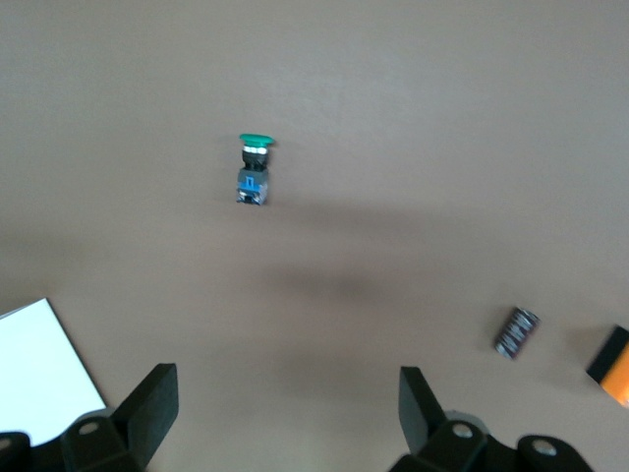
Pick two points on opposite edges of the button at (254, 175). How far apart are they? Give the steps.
Real span ≈ 7.8 cm
Edge pixels: (253, 202), (257, 135)
Apparent span = √((257 − 253)² + (202 − 135)²) = 67 px
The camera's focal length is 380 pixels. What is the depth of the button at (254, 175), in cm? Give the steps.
Distance from the camera = focal length × real span / apparent span = 380 × 7.8 / 67 = 44.2 cm
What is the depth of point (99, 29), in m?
0.441
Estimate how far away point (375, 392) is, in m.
0.528
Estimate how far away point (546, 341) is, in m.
0.496
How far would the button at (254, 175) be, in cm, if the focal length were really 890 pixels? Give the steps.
Distance from the camera = focal length × real span / apparent span = 890 × 7.8 / 67 = 103.6 cm
